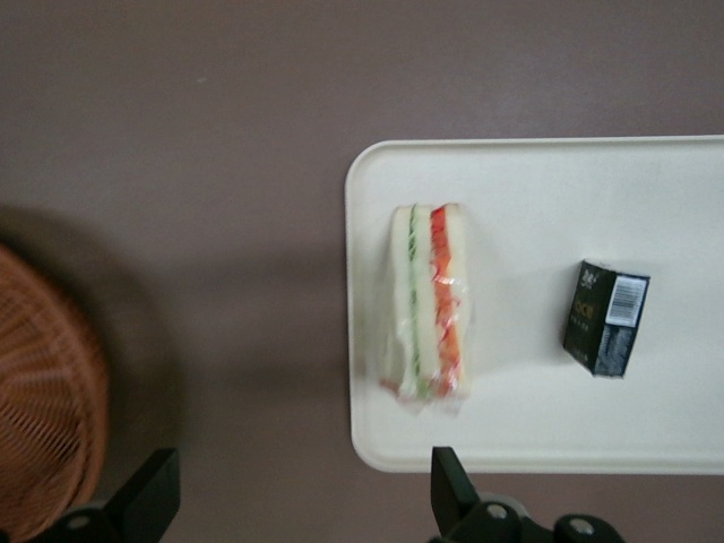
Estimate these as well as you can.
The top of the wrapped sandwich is 3.1 inches above the table.
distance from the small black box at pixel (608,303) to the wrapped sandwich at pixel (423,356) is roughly 5.1 inches
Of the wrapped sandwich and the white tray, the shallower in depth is the wrapped sandwich.
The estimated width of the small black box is 2.0 inches.
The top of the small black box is 2.1 inches above the table.
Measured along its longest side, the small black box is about 2.8 inches.
